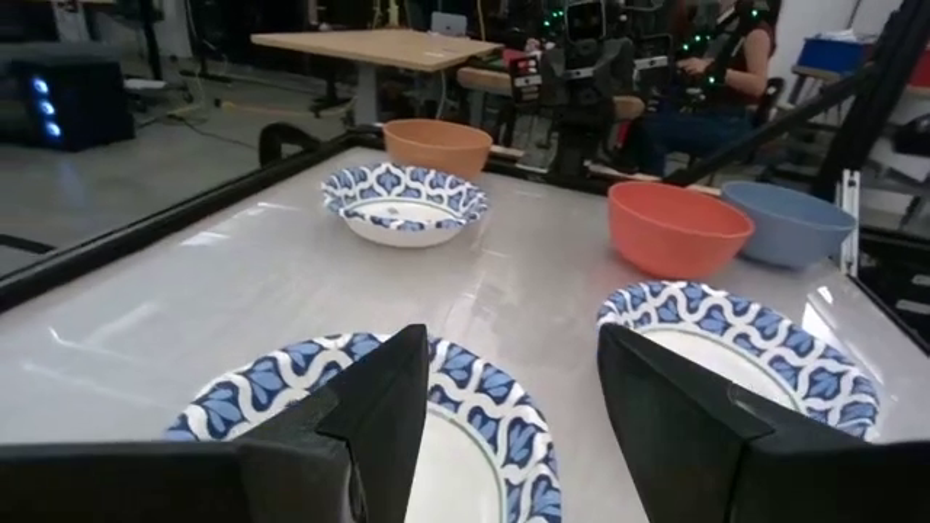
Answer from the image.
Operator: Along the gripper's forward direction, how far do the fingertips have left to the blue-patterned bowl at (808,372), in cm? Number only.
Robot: 24.5
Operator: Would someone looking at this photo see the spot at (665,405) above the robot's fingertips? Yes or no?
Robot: No
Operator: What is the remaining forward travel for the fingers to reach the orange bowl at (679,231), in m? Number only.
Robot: 0.377
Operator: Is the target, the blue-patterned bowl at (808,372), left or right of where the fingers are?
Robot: right
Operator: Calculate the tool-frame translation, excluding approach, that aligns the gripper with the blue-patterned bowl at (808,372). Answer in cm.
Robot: 27.6 to the right, 16.4 down
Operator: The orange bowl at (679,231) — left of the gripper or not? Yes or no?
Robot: No
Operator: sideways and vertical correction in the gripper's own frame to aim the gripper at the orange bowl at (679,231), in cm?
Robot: 20.7 to the right, 7.8 down
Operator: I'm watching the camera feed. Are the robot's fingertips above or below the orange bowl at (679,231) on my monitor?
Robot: Below
